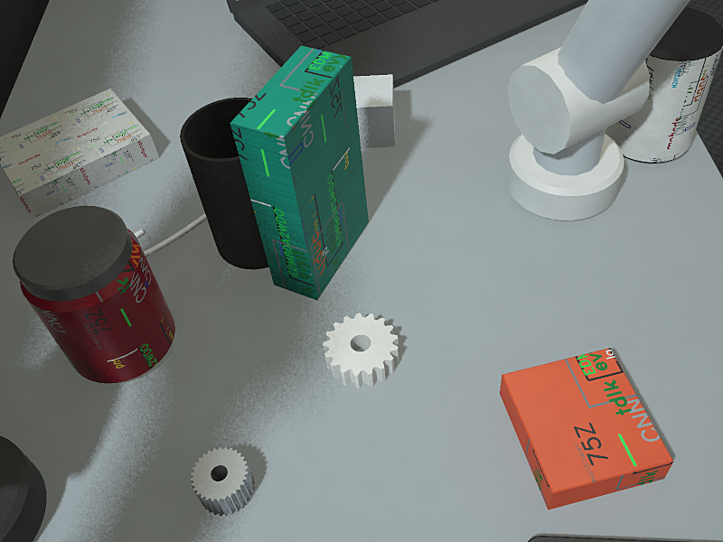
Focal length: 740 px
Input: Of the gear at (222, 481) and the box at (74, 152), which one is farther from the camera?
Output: The box
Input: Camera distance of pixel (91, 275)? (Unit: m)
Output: Around 0.454 m
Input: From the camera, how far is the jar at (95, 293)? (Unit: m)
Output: Around 0.464 m
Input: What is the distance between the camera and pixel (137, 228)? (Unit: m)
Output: Around 0.635 m
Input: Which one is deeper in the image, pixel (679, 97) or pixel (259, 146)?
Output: Pixel (679, 97)
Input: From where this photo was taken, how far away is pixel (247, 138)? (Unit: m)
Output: Around 0.462 m
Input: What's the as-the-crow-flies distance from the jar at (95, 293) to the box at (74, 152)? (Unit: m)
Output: Around 0.249 m
